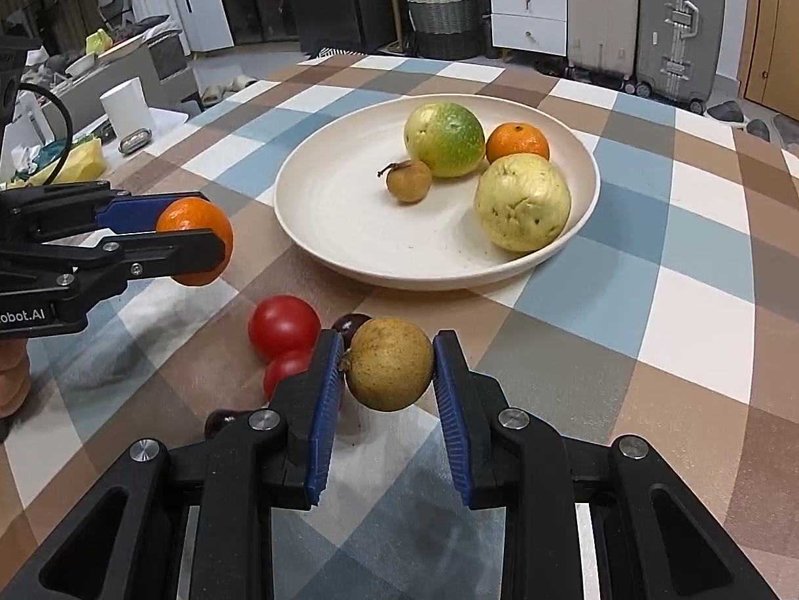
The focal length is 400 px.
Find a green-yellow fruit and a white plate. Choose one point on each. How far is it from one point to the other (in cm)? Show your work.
Green-yellow fruit: at (521, 202), depth ≈ 17.2 cm
White plate: at (332, 205), depth ≈ 25.7 cm
Offset in the image plane ≈ 9.5 cm
Depth offset = 25.7 − 17.2 = 8.5 cm
Distance = √(offset in the image plane² + depth offset²) = √(9.5² + 8.5²) = 12.7 cm
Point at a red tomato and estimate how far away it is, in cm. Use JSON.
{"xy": [281, 323], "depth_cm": 16.2}
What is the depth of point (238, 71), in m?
2.404
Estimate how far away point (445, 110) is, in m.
0.229
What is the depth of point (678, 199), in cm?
21.9
